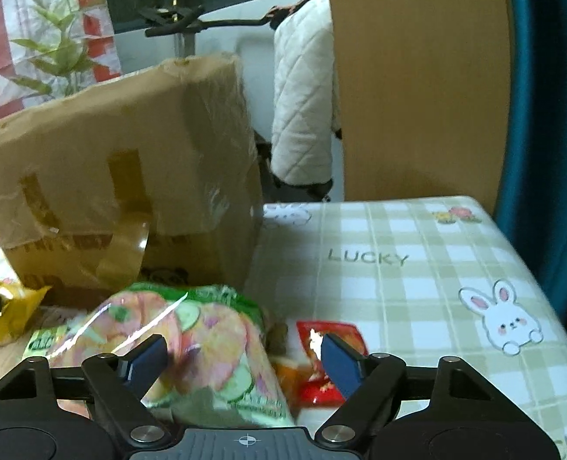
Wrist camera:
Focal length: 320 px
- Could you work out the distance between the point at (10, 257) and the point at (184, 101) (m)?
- 0.322 m
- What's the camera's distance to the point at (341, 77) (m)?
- 0.598 m
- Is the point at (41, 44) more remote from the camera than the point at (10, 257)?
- yes
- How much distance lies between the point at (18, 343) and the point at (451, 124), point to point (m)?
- 0.761 m
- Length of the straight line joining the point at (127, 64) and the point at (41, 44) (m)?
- 0.643 m
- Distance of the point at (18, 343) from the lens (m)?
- 0.293 m
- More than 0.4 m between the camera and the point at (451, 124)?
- yes
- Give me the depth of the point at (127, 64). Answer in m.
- 1.398 m
